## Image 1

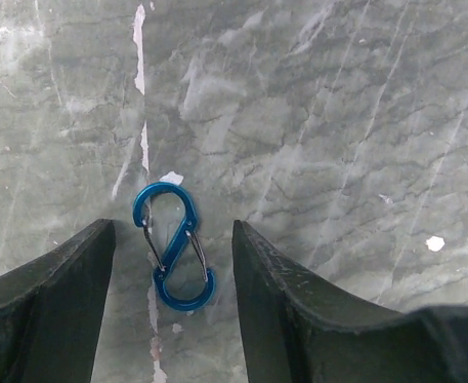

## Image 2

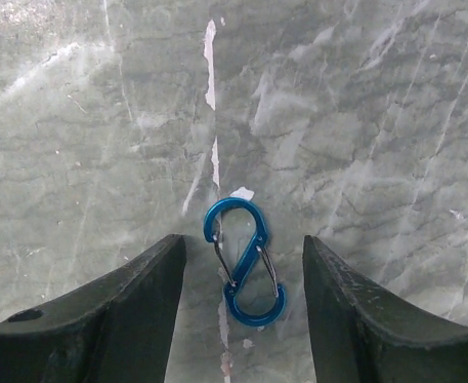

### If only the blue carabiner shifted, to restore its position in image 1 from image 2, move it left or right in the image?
Left

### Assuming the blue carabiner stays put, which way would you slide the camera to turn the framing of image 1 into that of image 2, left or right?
Left

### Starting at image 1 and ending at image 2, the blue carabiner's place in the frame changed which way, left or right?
Right

